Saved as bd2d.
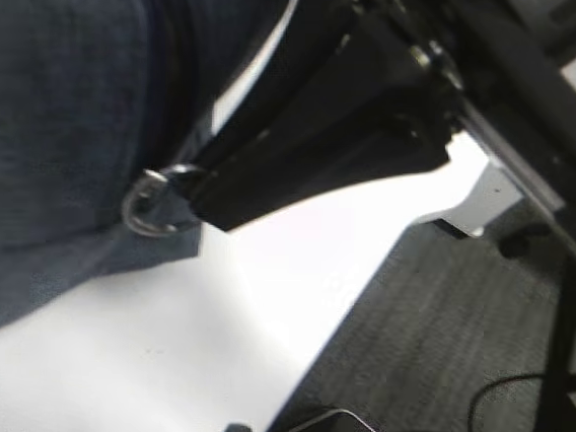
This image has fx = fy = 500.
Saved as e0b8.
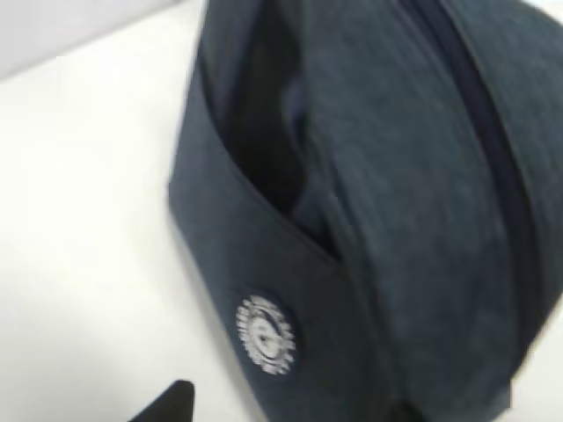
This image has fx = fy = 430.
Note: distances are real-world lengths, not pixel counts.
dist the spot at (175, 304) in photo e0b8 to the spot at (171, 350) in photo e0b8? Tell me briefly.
Just about 2.3cm.
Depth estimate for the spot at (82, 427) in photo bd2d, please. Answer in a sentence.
I'd say 23.0cm.
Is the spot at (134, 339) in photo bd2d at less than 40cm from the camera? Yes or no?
Yes
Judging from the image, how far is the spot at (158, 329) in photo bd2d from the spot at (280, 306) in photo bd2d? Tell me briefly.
6.2cm
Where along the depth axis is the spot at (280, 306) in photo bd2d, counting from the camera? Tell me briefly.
26.2cm or so.
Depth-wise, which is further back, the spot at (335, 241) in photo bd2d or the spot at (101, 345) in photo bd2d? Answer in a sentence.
I think the spot at (335, 241) in photo bd2d.
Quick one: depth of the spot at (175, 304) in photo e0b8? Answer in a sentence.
The spot at (175, 304) in photo e0b8 sits about 23.1cm away.
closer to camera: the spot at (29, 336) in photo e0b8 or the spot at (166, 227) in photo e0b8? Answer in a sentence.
Pretty sure it's the spot at (29, 336) in photo e0b8.
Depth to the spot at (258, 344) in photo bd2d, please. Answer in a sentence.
It's roughly 25.5cm from the lens.
